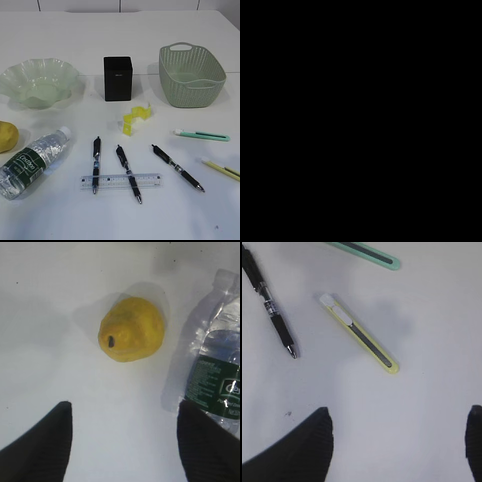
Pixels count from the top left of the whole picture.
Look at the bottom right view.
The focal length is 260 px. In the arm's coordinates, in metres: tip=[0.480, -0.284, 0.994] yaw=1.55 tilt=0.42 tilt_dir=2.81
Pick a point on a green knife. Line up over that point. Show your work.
Green knife: pixel (368, 254)
Spot straight below the gripper: (373, 374)
Offset right in the picture ≈ -0.004 m
Offset up in the picture ≈ 0.150 m
Picture right, in the arm's axes = (cos(yaw), sin(yaw)) = (cos(1.55), sin(1.55)) = (0.021, 1.000)
Picture up, in the arm's axes = (-sin(yaw), cos(yaw)) = (-1.000, 0.021)
Move = offset right · picture right + offset up · picture up = -0.004 · (0.021, 1.000) + 0.150 · (-1.000, 0.021) = (-0.150, -0.001) m
Goal = tip + move = (0.480, -0.284) + (-0.150, -0.001) = (0.330, -0.285) m
Length of the move = √((-0.150)² + (-0.001)²) = 0.150 m
Lined up before moving (within 0.02 m)? 0.150 ≥ 0.02, so no
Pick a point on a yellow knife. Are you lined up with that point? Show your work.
Yellow knife: pixel (360, 333)
Spot straight below the gripper: (373, 374)
Offset right in the picture ≈ -0.015 m
Offset up in the picture ≈ 0.050 m
Picture right, in the arm's axes = (cos(yaw), sin(yaw)) = (cos(1.55), sin(1.55)) = (0.021, 1.000)
Picture up, in the arm's axes = (-sin(yaw), cos(yaw)) = (-1.000, 0.021)
Move = offset right · picture right + offset up · picture up = -0.015 · (0.021, 1.000) + 0.050 · (-1.000, 0.021) = (-0.050, -0.014) m
Goal = tip + move = (0.480, -0.284) + (-0.050, -0.014) = (0.430, -0.298) m
Length of the move = √((-0.050)² + (-0.014)²) = 0.052 m
Lined up (within 0.02 m)? 0.052 ≥ 0.02, so no
